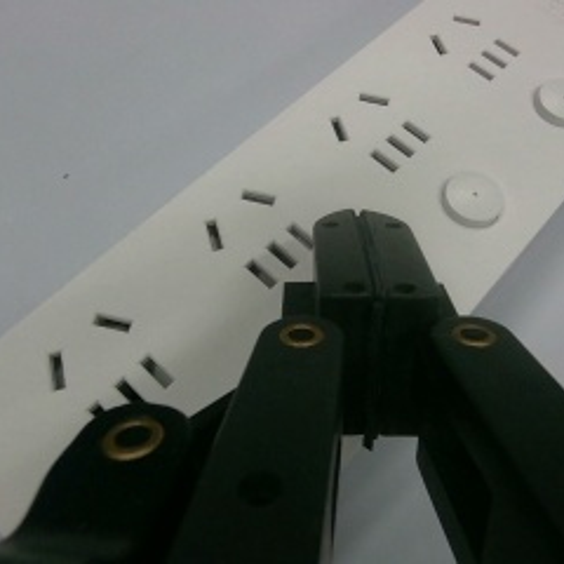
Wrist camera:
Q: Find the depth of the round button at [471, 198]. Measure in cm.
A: 12.1 centimeters
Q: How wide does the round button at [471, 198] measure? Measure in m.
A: 0.015 meters
